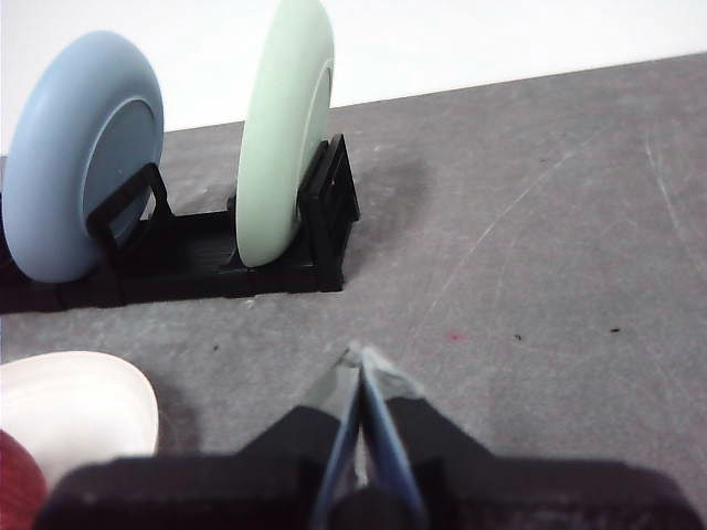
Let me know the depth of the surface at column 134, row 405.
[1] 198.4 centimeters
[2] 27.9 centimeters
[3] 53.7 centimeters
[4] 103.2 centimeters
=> [2] 27.9 centimeters
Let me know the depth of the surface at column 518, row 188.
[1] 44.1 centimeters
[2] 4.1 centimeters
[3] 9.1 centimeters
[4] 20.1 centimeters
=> [1] 44.1 centimeters
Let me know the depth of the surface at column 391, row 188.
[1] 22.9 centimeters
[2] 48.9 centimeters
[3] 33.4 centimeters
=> [2] 48.9 centimeters
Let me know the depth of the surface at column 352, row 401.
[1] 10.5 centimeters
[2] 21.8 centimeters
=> [1] 10.5 centimeters
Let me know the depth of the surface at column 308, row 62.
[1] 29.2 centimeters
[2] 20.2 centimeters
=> [1] 29.2 centimeters
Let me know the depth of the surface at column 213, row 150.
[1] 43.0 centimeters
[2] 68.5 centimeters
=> [2] 68.5 centimeters
